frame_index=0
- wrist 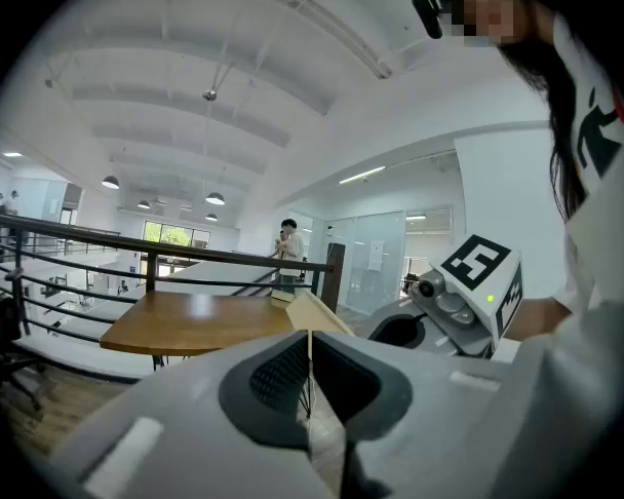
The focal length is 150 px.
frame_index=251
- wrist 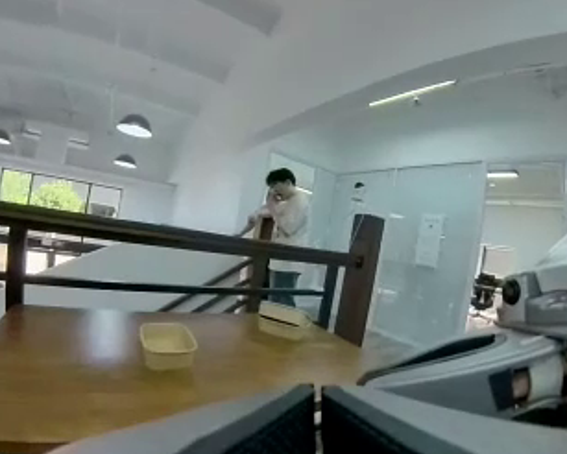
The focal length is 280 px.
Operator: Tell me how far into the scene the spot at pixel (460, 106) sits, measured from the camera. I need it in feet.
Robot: about 9.3 ft
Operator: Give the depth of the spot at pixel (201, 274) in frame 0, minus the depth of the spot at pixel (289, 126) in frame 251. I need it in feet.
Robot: -2.1 ft
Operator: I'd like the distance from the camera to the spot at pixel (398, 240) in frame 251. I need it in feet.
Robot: about 11.3 ft
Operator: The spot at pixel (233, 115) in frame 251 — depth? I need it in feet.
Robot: about 11.9 ft
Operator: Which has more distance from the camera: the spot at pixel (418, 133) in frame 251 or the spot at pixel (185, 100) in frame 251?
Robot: the spot at pixel (185, 100) in frame 251
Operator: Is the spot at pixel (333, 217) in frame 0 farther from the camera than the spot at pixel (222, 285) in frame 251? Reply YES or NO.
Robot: YES
